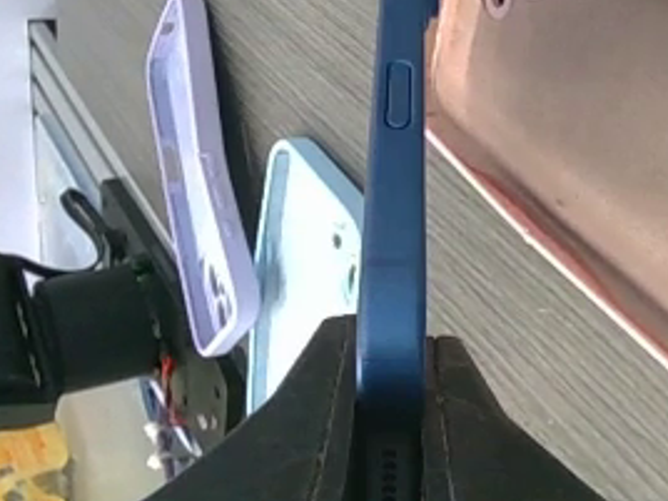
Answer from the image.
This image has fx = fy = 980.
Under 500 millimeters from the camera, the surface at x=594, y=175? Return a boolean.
True

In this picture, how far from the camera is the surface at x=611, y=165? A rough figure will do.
220 millimeters.

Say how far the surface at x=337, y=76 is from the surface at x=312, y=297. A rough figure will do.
87 millimeters.

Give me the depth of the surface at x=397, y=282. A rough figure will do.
112 millimeters.

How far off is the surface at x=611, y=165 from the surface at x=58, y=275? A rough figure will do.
384 millimeters.

